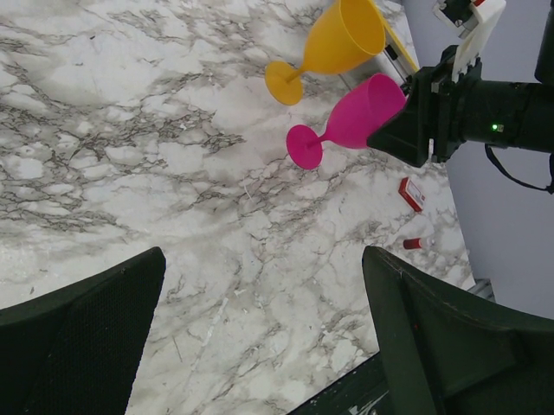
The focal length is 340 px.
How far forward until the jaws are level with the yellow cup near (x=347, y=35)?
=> 33.0 centimeters
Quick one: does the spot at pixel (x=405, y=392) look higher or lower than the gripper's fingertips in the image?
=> lower
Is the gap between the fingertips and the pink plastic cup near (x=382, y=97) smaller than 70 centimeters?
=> yes
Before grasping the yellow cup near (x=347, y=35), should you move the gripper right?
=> yes
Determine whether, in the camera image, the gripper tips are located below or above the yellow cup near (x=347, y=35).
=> below
